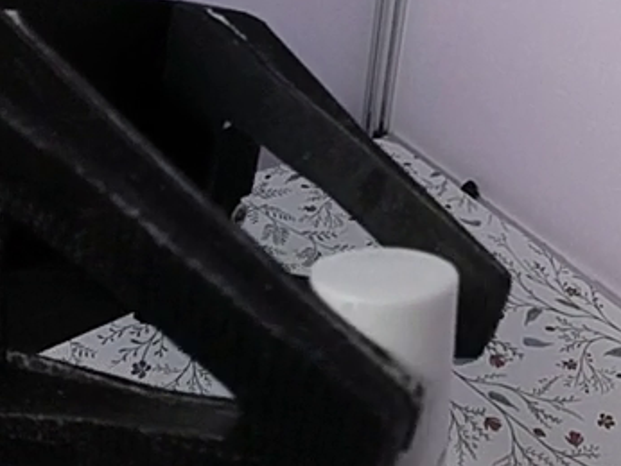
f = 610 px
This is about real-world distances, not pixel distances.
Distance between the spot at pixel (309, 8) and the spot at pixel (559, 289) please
46.8 centimeters
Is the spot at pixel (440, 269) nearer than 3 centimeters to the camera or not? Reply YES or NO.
NO
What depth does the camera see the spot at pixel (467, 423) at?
48.3 centimeters
